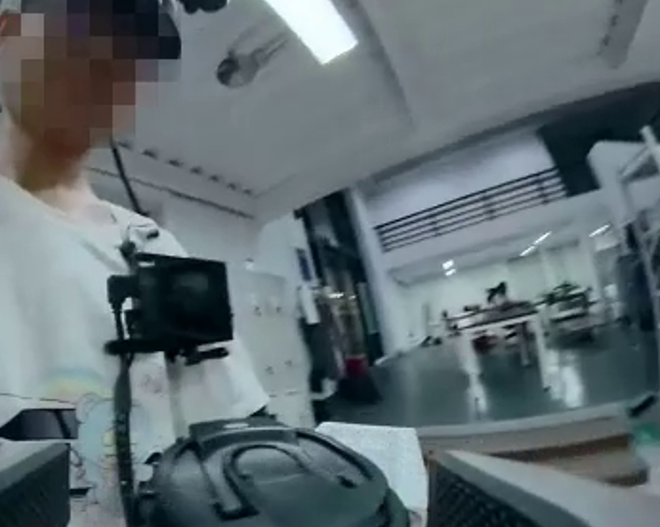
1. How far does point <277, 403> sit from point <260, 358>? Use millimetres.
327 millimetres
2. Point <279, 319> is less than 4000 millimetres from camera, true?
yes
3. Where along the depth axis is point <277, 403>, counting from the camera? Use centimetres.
170.3 centimetres
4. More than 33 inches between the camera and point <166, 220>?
yes
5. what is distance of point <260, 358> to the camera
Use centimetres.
175.5 centimetres
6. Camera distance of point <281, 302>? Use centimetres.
224.9 centimetres
